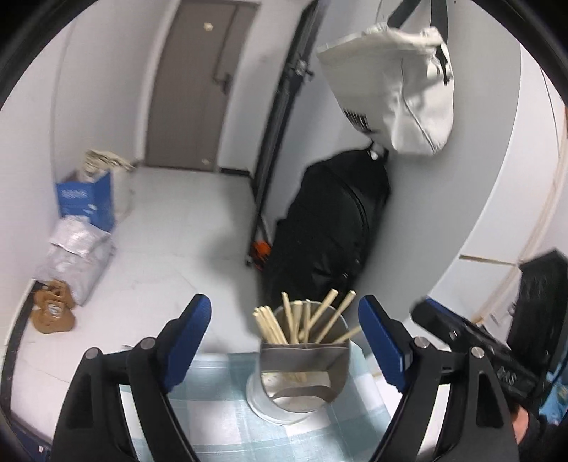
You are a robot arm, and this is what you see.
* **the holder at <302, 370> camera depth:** 0.252 m
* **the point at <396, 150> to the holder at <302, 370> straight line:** 0.348 m
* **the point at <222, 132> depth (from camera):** 1.972 m
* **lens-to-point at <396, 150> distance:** 0.289 m
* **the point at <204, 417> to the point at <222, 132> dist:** 2.281 m
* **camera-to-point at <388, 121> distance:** 0.258 m
